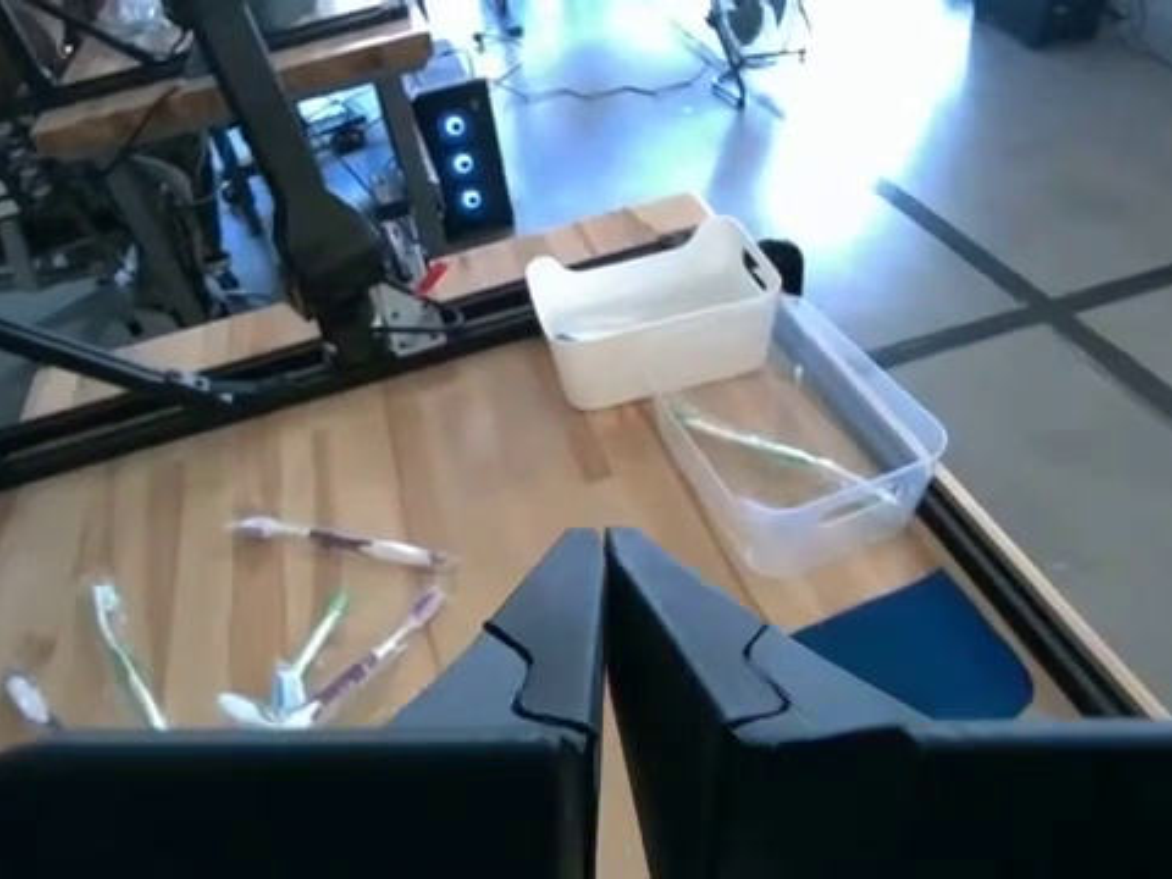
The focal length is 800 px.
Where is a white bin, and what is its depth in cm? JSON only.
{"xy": [687, 289], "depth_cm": 73.8}
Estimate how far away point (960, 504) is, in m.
0.533
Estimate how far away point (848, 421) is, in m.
0.609
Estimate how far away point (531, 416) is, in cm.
68.7
